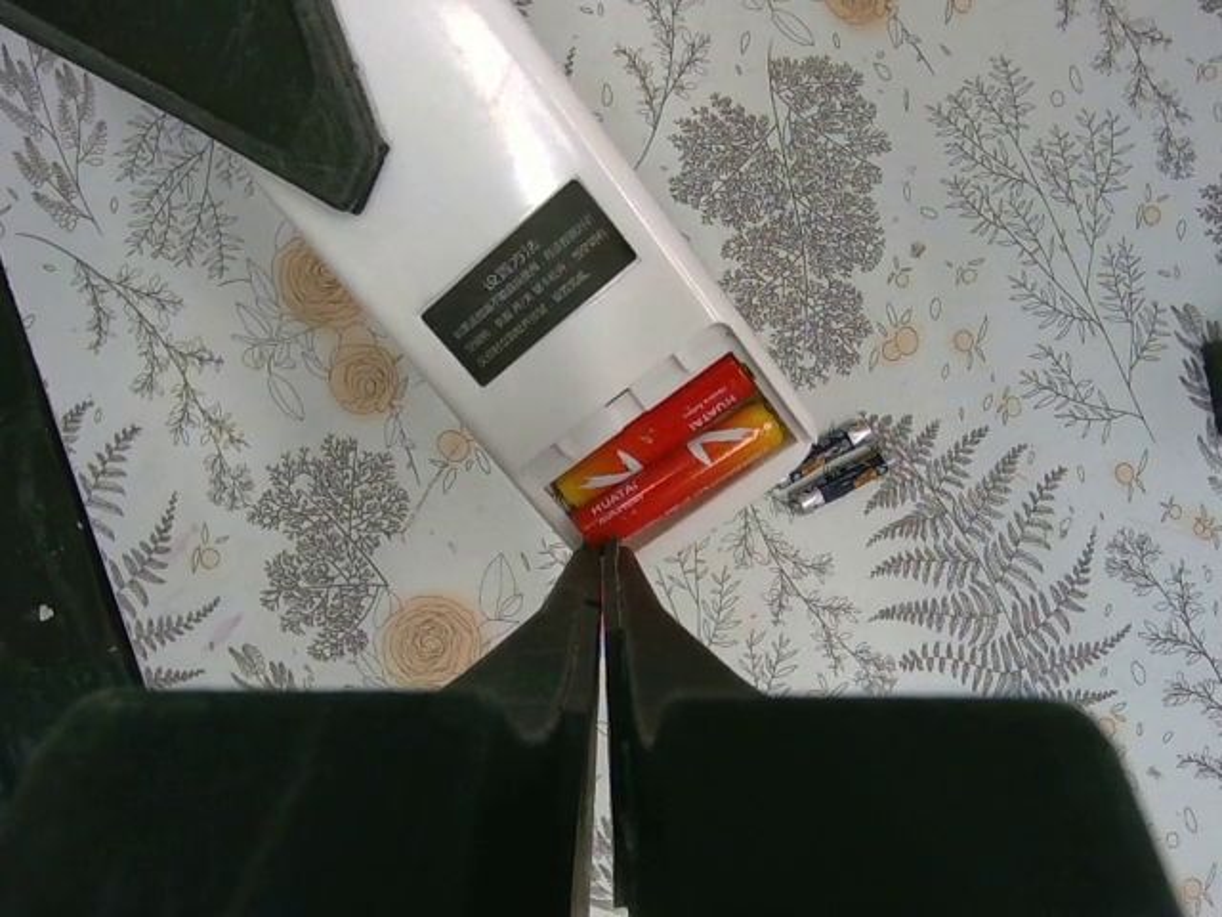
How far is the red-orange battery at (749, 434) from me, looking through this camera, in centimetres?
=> roughly 14.0 cm
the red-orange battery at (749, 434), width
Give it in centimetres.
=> roughly 1.0 cm
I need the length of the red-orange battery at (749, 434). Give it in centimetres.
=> roughly 4.3 cm
